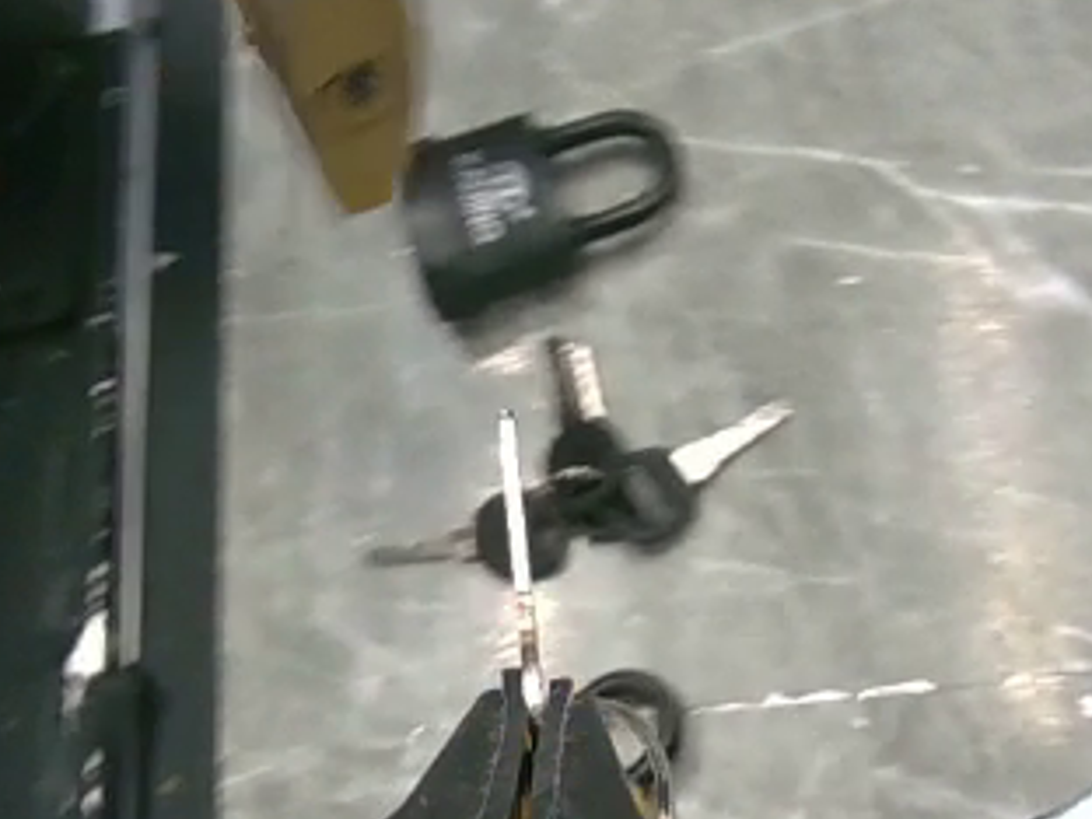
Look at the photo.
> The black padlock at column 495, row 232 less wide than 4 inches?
Yes
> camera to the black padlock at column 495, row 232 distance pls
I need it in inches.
About 16.4 inches
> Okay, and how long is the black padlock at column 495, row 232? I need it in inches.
About 3.4 inches
